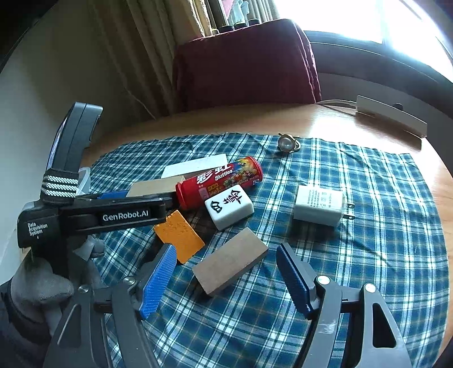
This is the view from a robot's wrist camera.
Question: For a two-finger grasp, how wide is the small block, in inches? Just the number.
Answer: 1.1

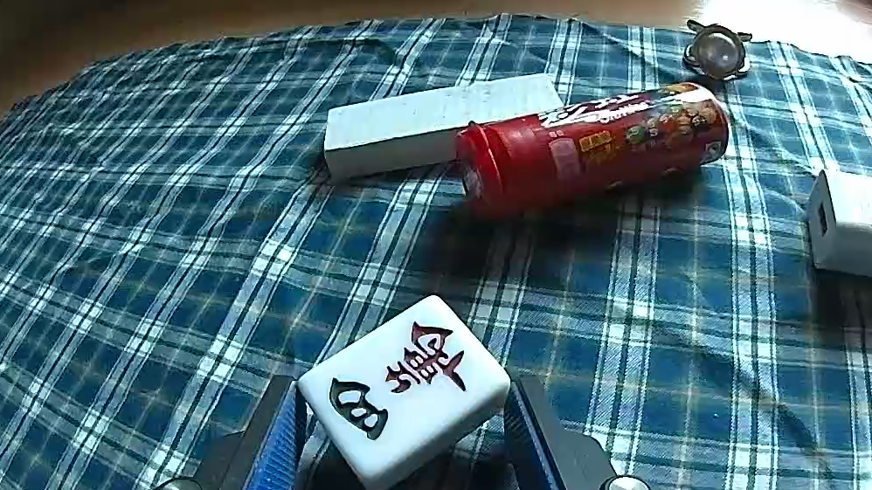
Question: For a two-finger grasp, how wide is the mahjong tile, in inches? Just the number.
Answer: 1.5

